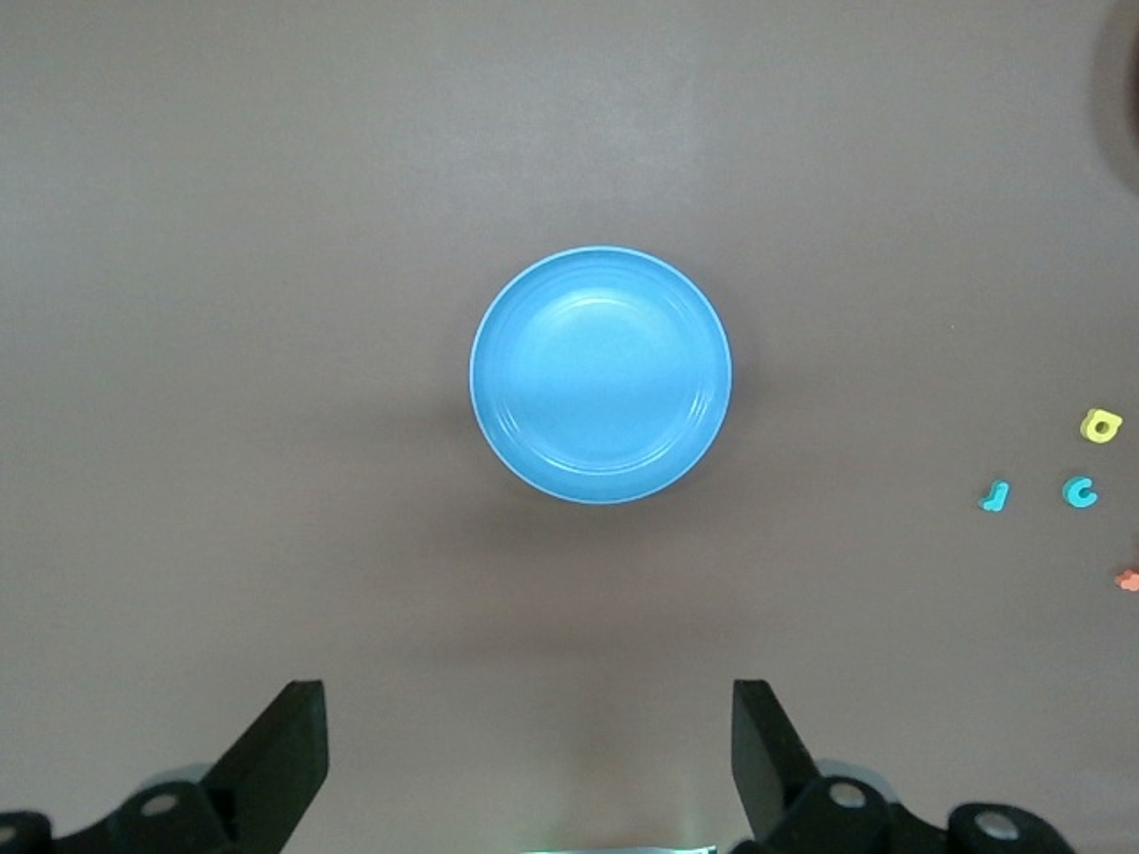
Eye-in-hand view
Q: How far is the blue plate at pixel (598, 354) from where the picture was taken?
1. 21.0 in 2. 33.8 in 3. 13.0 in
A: 1.
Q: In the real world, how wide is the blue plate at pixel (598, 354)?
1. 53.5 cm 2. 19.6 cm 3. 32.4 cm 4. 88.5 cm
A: 2.
